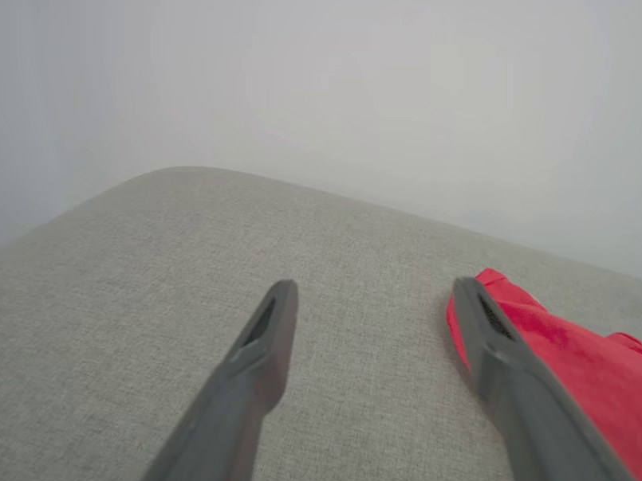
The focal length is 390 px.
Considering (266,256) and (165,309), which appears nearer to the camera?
(165,309)

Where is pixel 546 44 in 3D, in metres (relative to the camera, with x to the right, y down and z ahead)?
(0.305, -0.270, 0.498)

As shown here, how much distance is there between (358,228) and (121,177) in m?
0.584

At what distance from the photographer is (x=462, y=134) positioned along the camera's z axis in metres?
0.580

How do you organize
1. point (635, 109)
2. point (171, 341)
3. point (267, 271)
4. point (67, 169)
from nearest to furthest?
1. point (171, 341)
2. point (267, 271)
3. point (635, 109)
4. point (67, 169)

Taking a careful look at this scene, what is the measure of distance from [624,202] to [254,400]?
0.694m

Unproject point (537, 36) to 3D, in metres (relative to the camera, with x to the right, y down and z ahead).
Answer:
(0.292, -0.279, 0.497)

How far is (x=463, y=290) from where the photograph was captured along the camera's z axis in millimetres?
93

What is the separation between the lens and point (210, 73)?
0.653 metres

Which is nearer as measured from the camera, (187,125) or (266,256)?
(266,256)

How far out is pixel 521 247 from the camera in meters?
0.443

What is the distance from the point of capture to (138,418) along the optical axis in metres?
0.213

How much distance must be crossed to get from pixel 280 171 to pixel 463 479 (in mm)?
577

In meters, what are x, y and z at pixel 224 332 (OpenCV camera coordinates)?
(-0.063, 0.061, 0.266)

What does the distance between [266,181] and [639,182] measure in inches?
22.02

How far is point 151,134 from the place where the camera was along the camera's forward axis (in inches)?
29.16

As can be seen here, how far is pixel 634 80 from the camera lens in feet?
1.588

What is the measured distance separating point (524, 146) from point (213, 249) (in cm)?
47.6

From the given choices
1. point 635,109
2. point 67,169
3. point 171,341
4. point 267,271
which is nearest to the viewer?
point 171,341

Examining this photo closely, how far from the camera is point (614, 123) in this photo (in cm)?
51.4

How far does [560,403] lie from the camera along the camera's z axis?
0.060 metres

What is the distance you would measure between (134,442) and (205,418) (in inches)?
6.74
